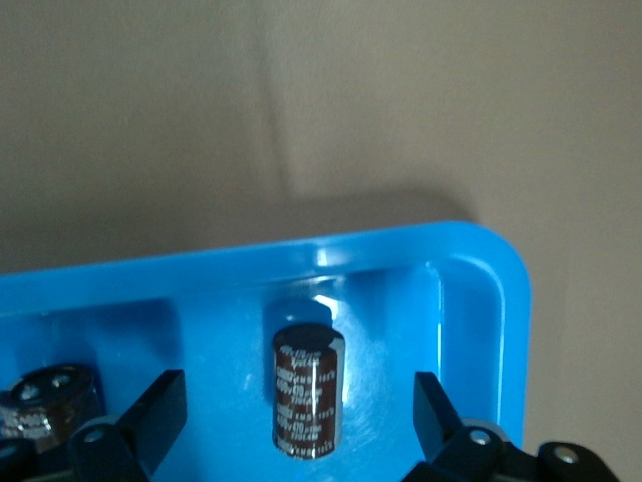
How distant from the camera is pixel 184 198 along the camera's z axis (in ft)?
0.50

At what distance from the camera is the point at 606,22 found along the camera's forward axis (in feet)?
0.53

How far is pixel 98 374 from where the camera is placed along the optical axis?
0.16 m

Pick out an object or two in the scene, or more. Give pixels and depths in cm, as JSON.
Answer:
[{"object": "upright dark capacitor", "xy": [309, 388], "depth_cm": 14.6}]

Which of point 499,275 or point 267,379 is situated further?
point 267,379

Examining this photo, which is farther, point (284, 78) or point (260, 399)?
point (260, 399)

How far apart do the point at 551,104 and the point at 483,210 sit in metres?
0.05

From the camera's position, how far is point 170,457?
17.6cm

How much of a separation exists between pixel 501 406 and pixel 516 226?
0.08 meters

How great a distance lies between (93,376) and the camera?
0.505ft

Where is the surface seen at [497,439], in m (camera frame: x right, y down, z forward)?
(0.046, 0.052, 0.103)

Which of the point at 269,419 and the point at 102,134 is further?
the point at 269,419

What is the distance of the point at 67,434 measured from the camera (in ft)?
0.46

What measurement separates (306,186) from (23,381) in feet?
0.42

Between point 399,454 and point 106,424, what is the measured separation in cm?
13.7

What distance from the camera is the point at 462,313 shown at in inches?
6.66

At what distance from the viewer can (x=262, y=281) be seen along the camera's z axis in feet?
0.43

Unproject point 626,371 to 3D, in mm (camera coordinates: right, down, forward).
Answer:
(166, 69, 211)
